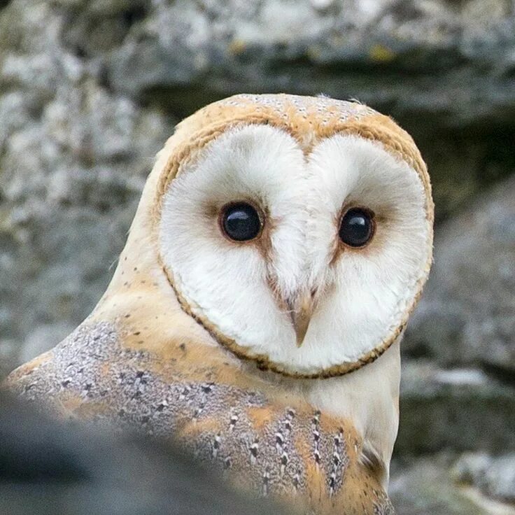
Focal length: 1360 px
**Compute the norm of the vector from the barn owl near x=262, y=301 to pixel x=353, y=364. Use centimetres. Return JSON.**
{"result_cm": 3.7}

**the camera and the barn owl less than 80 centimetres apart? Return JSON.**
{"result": true}

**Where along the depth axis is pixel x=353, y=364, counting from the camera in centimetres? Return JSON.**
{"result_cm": 40.5}

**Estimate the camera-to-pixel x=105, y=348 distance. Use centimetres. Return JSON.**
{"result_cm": 38.7}

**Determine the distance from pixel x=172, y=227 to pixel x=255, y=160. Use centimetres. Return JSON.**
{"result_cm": 3.2}

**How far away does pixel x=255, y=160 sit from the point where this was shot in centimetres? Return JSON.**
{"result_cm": 38.4}

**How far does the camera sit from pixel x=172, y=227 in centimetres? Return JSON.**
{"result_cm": 39.5}

